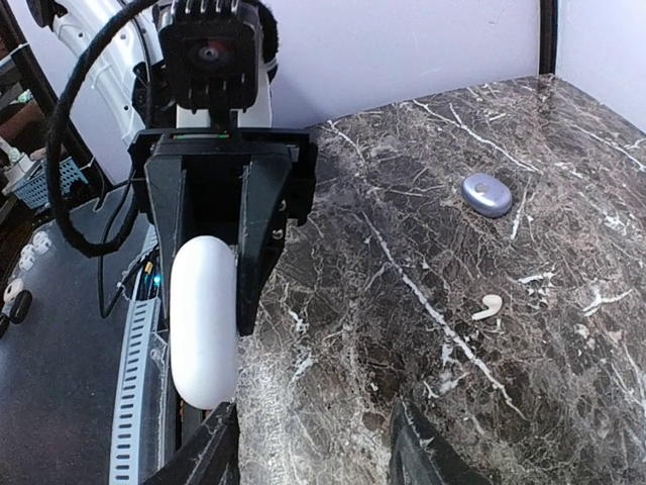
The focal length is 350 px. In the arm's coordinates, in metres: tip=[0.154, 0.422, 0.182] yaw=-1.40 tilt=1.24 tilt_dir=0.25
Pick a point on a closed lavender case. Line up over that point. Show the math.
Closed lavender case: at (486, 194)
Spot straight below the gripper: (367, 476)
Error right in the image ≈ 0.158 m
Error up in the image ≈ 0.250 m
Image right, in the arm's axes = (cos(yaw), sin(yaw)) = (cos(-1.40), sin(-1.40)) = (0.170, -0.985)
Image up, in the arm's axes = (-sin(yaw), cos(yaw)) = (0.985, 0.170)
Move = error right · image right + error up · image up = 0.158 · (0.170, -0.985) + 0.250 · (0.985, 0.170) = (0.273, -0.113) m
New position = tip + move = (0.154, 0.422) + (0.273, -0.113) = (0.427, 0.309) m
Distance to move = √(0.273² + (-0.113)²) = 0.295 m
Lined up already (within 0.02 m)? 0.295 ≥ 0.02, so no
